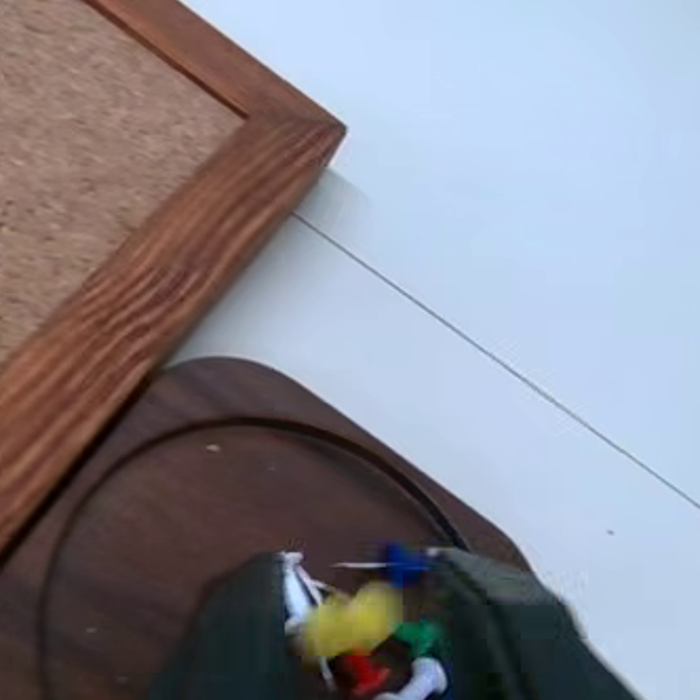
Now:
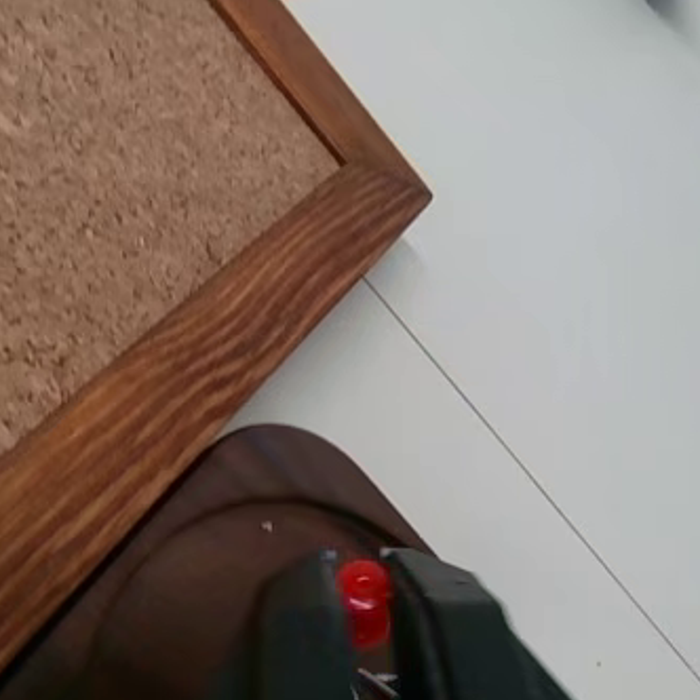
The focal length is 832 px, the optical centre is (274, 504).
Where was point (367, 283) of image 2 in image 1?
[298, 217]
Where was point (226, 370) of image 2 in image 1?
[147, 317]
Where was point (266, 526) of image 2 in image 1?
[212, 448]
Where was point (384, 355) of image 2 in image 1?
[332, 285]
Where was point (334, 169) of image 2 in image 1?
[238, 125]
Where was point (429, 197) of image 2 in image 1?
[342, 128]
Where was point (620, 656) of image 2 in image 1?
[641, 525]
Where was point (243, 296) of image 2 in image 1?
[156, 253]
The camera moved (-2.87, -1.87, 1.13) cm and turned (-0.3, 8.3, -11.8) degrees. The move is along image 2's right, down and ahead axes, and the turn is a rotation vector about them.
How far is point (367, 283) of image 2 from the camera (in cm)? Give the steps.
Match in image 1: (298, 217)
Lens distortion: small
Without the rotation = (298, 217) rotated by (0.3, -8.3, 11.8) degrees = (237, 210)
Disparity in x = 237 − 367 = -130 px
Pixels from centre = 237 − 274 = -37 px
Depth = (focal length × move right − pixels from centre × move ahead) / disparity = (832 × (-2.87) − (-37) × 1.13) / (-130) = (-2387.84 − (-41.81)) / (-130) = -2346.03 / (-130) = 18.0 cm
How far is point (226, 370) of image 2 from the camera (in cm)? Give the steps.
Match in image 1: (147, 317)
Lens distortion: small
Without the rotation = (147, 317) rotated by (0.3, -8.3, 11.8) degrees = (64, 271)
Disparity in x = 64 − 226 = -162 px
Pixels from centre = 64 − 274 = -210 px
Depth = (focal length × move right − pixels from centre × move ahead) / disparity = (832 × (-2.87) − (-210) × 1.13) / (-162) = (-2387.84 − (-237.3)) / (-162) = -2150.54 / (-162) = 13.3 cm
